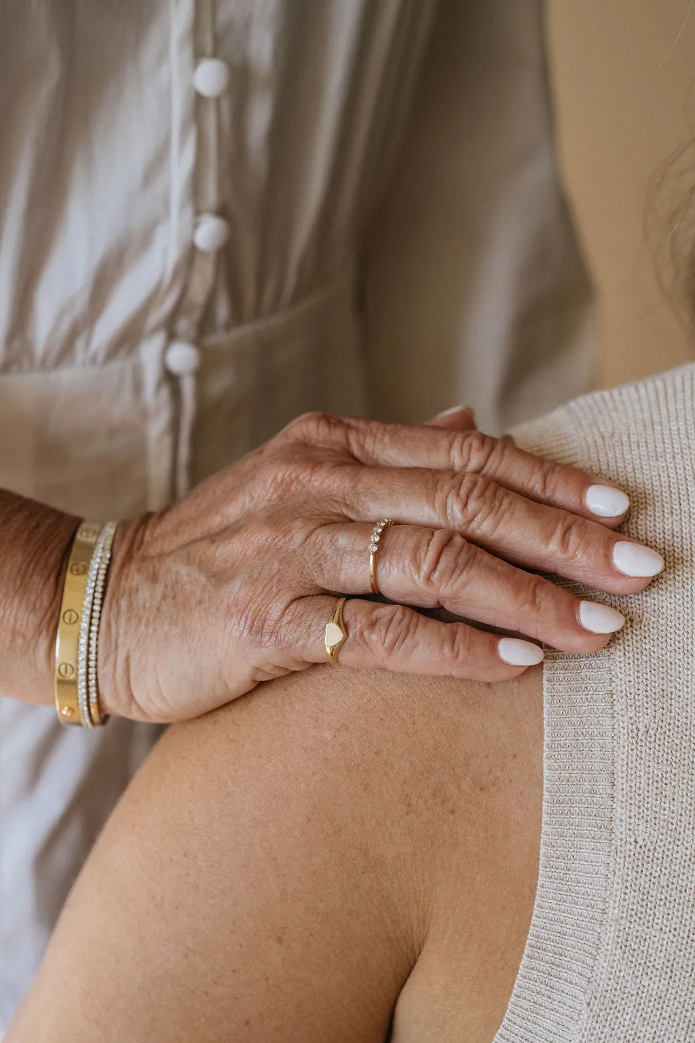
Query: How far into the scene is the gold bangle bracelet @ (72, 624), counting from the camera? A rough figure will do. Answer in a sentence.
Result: From the viewpoint of this photo, the gold bangle bracelet @ (72, 624) is 15 in away.
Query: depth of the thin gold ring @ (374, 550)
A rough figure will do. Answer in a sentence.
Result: Measured from the camera, the thin gold ring @ (374, 550) is 13 in away.
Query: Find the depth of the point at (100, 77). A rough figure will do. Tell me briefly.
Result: The point at (100, 77) sits 15 in from the camera.
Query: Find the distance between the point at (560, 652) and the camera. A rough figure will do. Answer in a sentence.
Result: The z-distance from the camera to the point at (560, 652) is 12 in.
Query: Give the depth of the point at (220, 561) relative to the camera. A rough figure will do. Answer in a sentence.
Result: Relative to the camera, the point at (220, 561) sits at a depth of 14 in.
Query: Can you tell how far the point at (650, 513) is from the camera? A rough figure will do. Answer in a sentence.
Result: The camera sees the point at (650, 513) at a depth of 13 in.
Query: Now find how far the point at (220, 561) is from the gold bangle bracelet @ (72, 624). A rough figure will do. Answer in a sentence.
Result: The segment joining the gold bangle bracelet @ (72, 624) and the point at (220, 561) has a length of 2 in.
